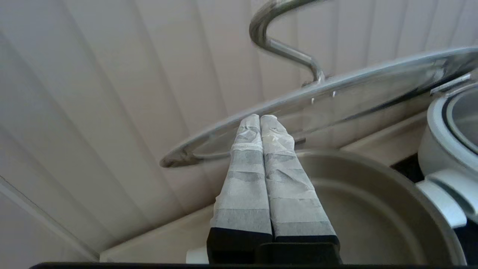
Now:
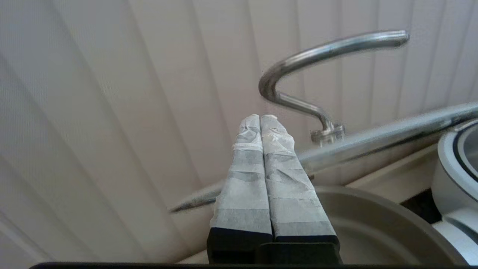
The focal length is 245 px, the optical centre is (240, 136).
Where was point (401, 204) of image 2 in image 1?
[391, 166]
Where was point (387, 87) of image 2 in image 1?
[385, 51]
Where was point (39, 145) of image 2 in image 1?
[27, 100]
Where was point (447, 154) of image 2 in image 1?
[436, 120]
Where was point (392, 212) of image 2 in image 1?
[383, 175]
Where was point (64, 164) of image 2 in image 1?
[55, 121]
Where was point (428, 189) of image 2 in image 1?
[416, 153]
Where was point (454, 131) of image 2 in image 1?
[444, 97]
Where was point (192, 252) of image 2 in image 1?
[187, 212]
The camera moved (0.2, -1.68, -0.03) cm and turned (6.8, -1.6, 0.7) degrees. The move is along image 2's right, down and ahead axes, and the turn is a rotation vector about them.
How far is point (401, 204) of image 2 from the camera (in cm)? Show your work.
Same point in image 1: (391, 166)
Lens distortion: small
With the camera's turn undone = (391, 166) rotated by (-6.8, 1.6, -0.7) degrees = (405, 195)
Parallax in y = 195 - 204 = -9 px, too small to triangulate
Estimated depth ~ 51.2 cm
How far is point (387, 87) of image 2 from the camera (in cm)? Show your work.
Same point in image 1: (385, 51)
Lens distortion: small
With the camera's turn undone = (385, 51) rotated by (-6.8, 1.6, -0.7) degrees = (388, 80)
Parallax in y = 80 - 87 = -7 px, too small to triangulate
Estimated depth ~ 48.9 cm
